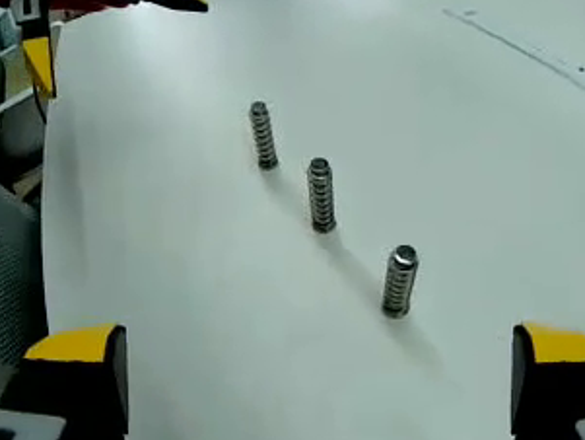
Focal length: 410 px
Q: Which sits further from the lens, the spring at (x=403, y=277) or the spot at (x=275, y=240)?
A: The spot at (x=275, y=240)
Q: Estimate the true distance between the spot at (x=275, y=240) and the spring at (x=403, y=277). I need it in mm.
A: 106 millimeters
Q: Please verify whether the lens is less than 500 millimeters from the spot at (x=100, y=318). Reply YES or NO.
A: YES
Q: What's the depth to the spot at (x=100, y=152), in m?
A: 0.373 meters
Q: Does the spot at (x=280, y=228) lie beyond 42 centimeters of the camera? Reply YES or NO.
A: NO
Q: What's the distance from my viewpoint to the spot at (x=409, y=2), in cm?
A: 54.8 centimeters
